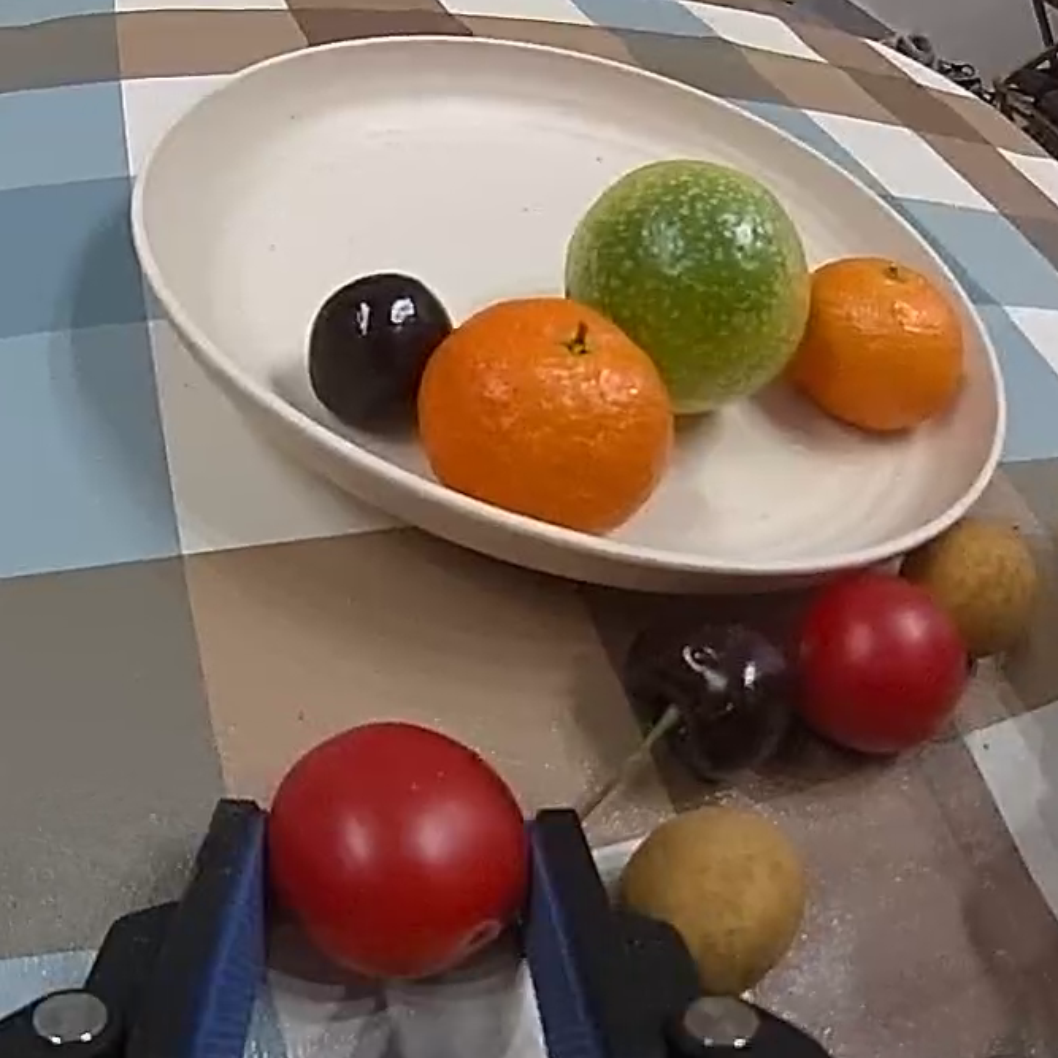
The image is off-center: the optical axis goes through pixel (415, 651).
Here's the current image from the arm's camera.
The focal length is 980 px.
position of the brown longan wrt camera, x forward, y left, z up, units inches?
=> (4.5, -1.6, -1.5)
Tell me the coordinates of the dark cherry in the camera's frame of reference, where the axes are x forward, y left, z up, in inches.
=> (5.4, -1.8, -0.6)
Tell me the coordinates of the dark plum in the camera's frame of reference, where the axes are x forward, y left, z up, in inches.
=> (6.7, 0.1, 1.7)
